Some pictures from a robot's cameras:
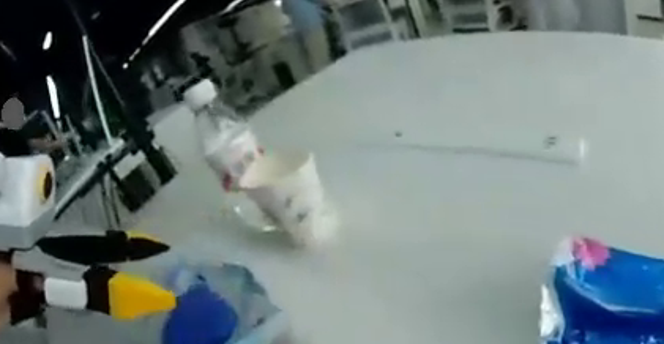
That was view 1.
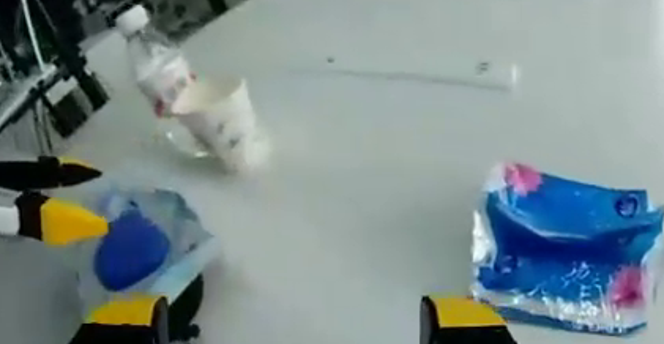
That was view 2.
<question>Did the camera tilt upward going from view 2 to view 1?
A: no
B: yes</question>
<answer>B</answer>
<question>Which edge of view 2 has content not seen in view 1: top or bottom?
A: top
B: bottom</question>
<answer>B</answer>
